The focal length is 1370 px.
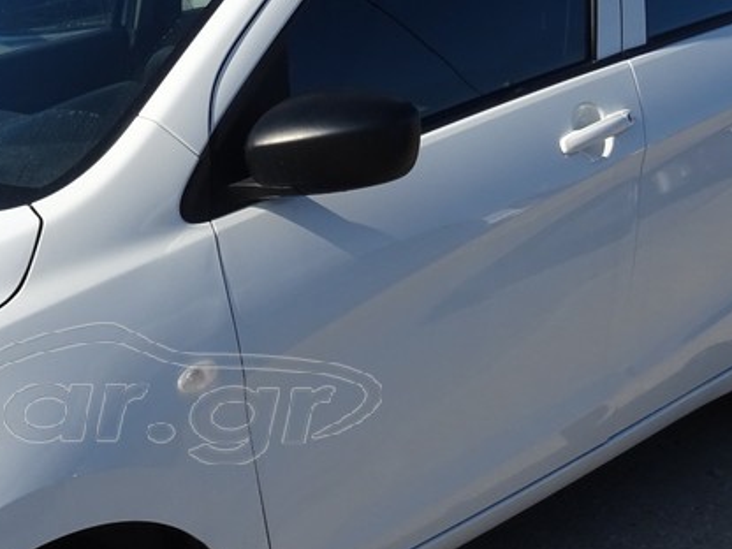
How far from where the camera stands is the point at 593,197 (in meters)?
3.14

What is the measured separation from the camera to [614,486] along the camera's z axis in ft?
13.9

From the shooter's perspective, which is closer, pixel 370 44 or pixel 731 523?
pixel 370 44

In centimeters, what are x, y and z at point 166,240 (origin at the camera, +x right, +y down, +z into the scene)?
(-34, -6, 232)

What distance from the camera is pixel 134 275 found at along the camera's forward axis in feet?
7.37

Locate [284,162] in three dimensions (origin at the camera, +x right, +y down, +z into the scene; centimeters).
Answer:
(-14, -19, 237)

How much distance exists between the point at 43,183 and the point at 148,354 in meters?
0.35

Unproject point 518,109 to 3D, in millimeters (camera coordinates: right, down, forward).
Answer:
(312, -343, 3019)

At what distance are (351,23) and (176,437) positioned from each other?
933 mm

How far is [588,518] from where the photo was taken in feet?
13.1

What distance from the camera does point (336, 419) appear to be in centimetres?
257

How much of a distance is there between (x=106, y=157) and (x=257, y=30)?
0.39m

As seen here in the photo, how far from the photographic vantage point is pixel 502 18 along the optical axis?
3122 millimetres

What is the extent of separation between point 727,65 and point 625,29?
1.32 feet

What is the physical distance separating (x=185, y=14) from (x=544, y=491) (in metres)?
1.42

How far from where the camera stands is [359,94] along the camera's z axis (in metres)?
2.42

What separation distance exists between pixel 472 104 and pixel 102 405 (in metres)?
1.16

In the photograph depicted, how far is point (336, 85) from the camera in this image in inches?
106

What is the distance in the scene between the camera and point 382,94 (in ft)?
8.50
